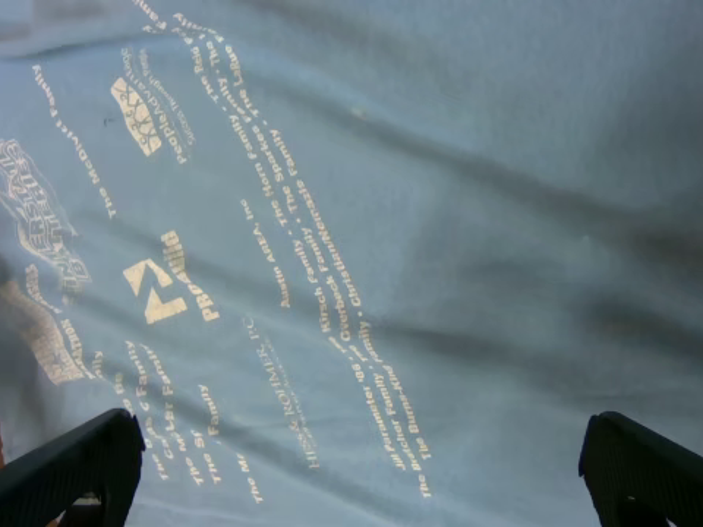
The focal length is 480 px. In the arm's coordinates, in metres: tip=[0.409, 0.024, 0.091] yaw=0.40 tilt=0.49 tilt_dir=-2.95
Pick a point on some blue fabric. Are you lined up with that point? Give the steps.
Blue fabric: at (440, 248)
Spot straight below the gripper: (486, 279)
Error right in the picture ≈ -0.019 m
Error up in the picture ≈ 0.009 m
Picture right, in the arm's axes = (cos(yaw), sin(yaw)) = (cos(0.40), sin(0.40)) = (0.921, 0.389)
Picture up, in the arm's axes = (-sin(yaw), cos(yaw)) = (-0.389, 0.921)
Move = error right · picture right + error up · picture up = -0.019 · (0.921, 0.389) + 0.009 · (-0.389, 0.921) = (-0.021, 0.001) m
Target = tip + move = (0.409, 0.024) + (-0.021, 0.001) = (0.388, 0.025) m
Length of the move = √((-0.021)² + 0.001²) = 0.021 m
Lined up (within 0.02 m)? 0.021 ≥ 0.02, so no
